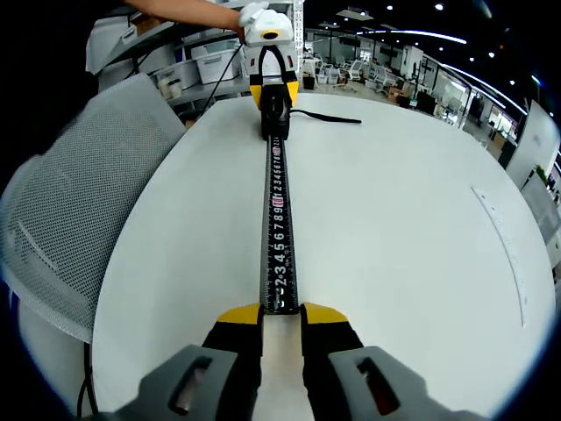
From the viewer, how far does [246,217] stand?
0.185 metres

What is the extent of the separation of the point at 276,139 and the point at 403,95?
4780mm

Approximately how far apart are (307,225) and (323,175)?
0.266 ft

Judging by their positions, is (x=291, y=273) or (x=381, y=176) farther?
(x=381, y=176)

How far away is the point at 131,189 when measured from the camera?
0.227m

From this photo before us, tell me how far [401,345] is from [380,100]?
437.8 cm

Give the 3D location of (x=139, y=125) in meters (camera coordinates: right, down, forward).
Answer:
(-0.265, -0.168, 0.235)

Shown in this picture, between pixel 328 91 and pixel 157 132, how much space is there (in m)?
3.759

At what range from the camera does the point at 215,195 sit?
0.676 feet

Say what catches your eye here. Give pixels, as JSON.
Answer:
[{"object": "mesh chair", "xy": [70, 202]}]

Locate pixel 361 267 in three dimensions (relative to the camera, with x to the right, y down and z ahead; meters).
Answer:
(0.068, 0.044, 0.148)

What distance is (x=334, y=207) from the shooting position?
0.628ft

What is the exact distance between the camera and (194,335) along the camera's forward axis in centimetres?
11.1

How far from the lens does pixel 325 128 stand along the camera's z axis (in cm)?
31.6

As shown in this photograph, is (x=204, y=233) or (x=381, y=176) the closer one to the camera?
(x=204, y=233)

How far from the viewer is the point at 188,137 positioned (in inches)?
12.63

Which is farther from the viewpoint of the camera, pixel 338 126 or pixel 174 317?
pixel 338 126

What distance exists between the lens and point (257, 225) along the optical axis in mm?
178
